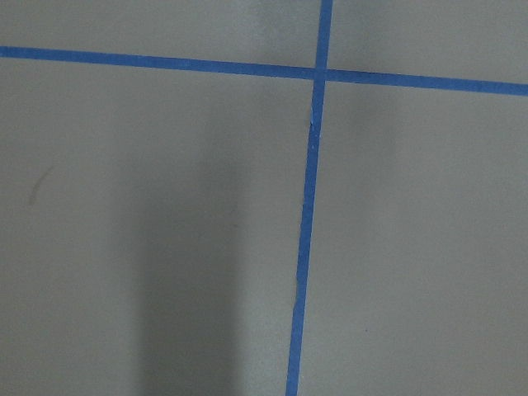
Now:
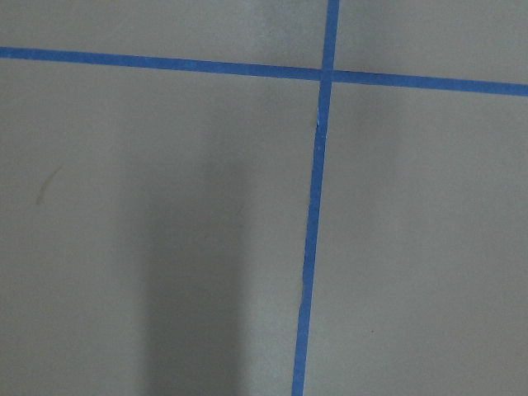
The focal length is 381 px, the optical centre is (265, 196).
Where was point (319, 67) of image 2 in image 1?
[313, 66]
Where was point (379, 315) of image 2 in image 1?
[373, 314]
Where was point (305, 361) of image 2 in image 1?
[299, 361]
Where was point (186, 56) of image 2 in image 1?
[180, 55]
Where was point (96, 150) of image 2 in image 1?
[89, 149]
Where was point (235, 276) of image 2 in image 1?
[229, 276]
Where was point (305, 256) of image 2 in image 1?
[299, 256]
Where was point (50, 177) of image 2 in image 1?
[43, 177]
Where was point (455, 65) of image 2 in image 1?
[449, 64]
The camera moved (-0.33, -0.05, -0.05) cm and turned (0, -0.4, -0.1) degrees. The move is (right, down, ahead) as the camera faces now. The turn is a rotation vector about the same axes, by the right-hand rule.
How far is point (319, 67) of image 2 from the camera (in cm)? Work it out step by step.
Match in image 1: (313, 66)
Lens distortion: small
With the camera's turn undone = (313, 66) rotated by (0, 0.4, 0.1) degrees = (316, 66)
Parallax in x = 316 - 319 = -3 px, too small to triangulate
Estimated depth ≈ 33.7 cm
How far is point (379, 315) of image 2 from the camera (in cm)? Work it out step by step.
Match in image 1: (373, 314)
Lens distortion: small
With the camera's turn undone = (373, 314) rotated by (0, 0.4, 0.1) degrees = (376, 314)
Parallax in x = 376 - 379 = -3 px, too small to triangulate
Estimated depth ≈ 33.8 cm
